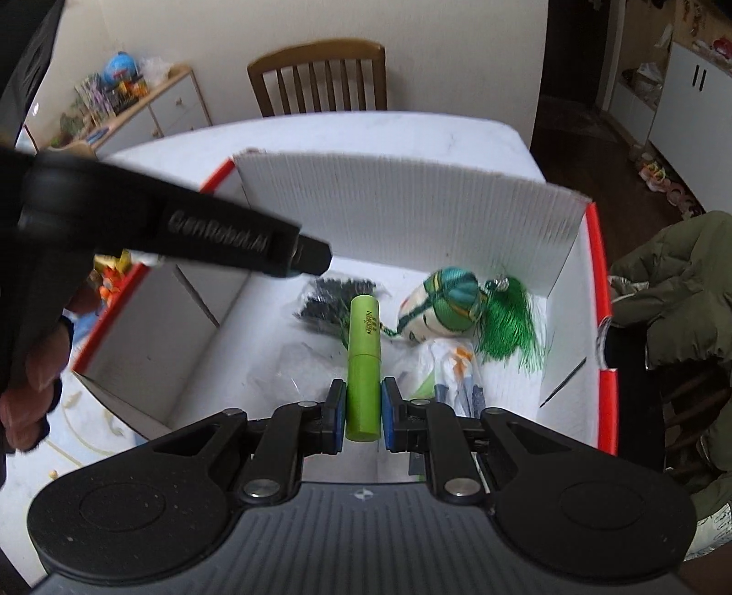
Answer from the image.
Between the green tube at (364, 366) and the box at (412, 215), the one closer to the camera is the green tube.
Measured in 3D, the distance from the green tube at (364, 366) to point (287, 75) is 1.151m.
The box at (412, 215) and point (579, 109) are 2.921m apart.
